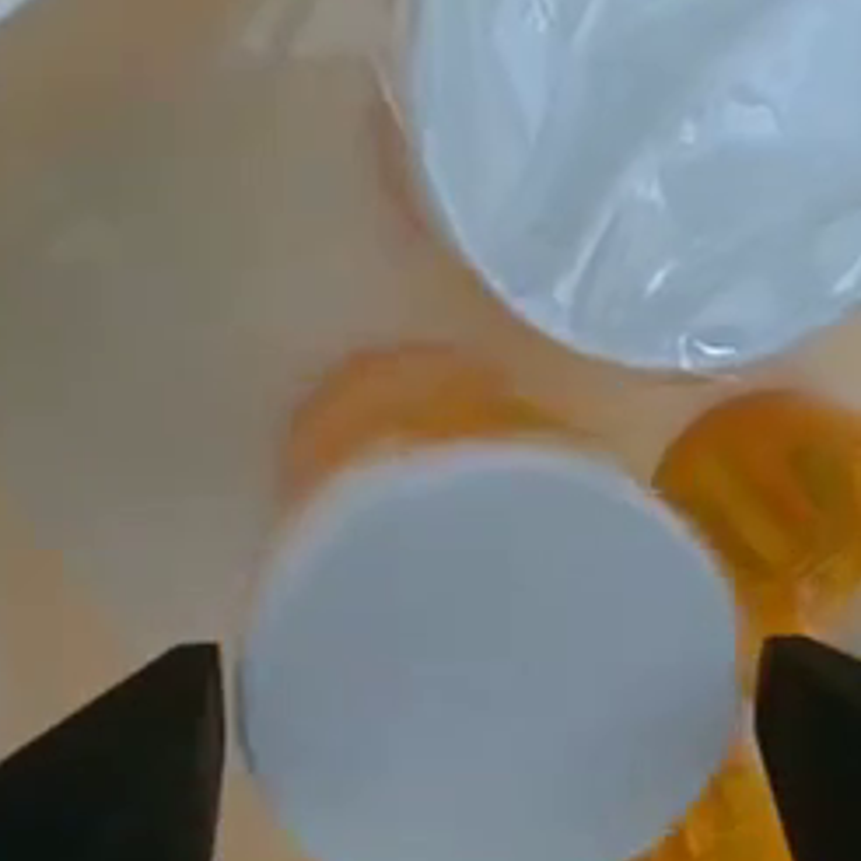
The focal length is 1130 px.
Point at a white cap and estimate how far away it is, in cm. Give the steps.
Location: (488, 652)
Edges: (243, 679), (733, 679)
Span in pixels = 733 − 243 = 490 px
Physical span ≈ 4.2 cm
Distance = focal length × physical span / span in pixels = 1130 × 4.2 / 490 = 9.7 cm
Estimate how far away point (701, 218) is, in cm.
8.8
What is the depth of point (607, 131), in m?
0.09
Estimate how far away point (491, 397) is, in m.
0.16
